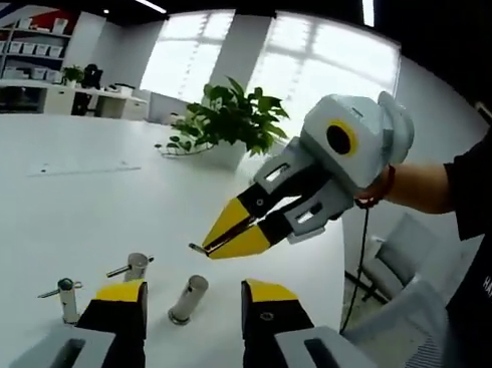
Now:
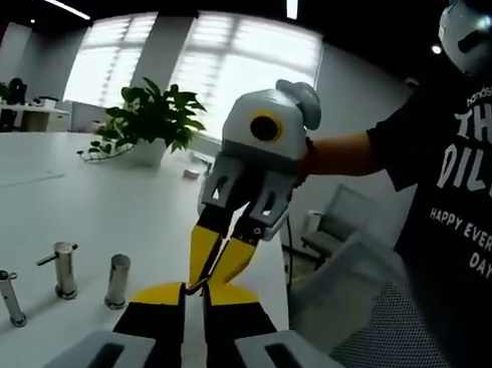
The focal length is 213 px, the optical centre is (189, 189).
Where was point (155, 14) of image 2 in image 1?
[232, 12]
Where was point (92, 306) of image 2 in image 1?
[154, 317]
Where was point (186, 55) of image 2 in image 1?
[265, 56]
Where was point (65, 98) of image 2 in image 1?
[143, 87]
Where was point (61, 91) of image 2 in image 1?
[138, 80]
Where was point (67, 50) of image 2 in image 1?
[144, 41]
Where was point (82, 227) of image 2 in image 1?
[155, 228]
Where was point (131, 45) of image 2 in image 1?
[209, 41]
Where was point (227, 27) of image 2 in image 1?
[306, 30]
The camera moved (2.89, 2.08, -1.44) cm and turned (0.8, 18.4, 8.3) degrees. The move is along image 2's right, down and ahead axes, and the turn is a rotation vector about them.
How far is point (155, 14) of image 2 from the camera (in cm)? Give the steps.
Same point in image 1: (232, 12)
Lens distortion: too large to triangulate
Depth by eye ~ 271.1 cm
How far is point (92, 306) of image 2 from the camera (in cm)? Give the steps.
Same point in image 1: (154, 317)
Lens distortion: too large to triangulate
Depth by eye ~ 19.0 cm
